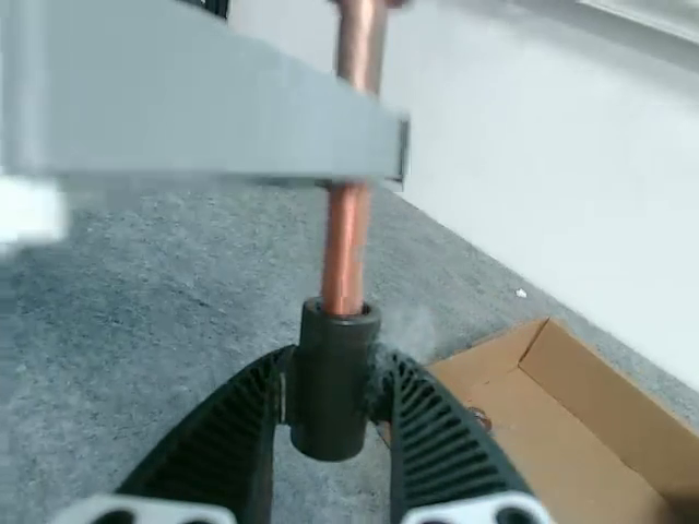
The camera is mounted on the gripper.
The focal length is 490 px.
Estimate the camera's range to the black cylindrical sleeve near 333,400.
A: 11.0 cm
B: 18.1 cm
A: 11.0 cm
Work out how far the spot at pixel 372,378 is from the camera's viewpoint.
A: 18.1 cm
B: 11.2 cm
B: 11.2 cm
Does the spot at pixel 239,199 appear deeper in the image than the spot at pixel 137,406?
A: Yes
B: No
A: Yes
